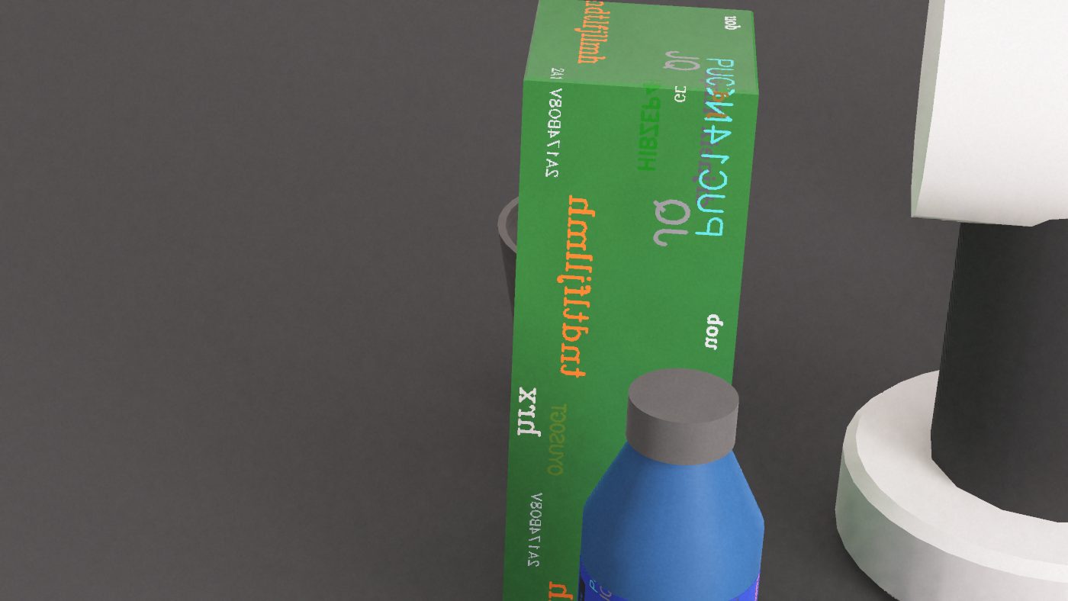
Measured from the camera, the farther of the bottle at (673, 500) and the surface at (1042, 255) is the surface at (1042, 255).
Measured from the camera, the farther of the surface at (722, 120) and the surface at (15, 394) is the surface at (15, 394).
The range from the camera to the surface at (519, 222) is 25.2 in.
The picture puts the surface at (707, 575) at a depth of 23.1 in.
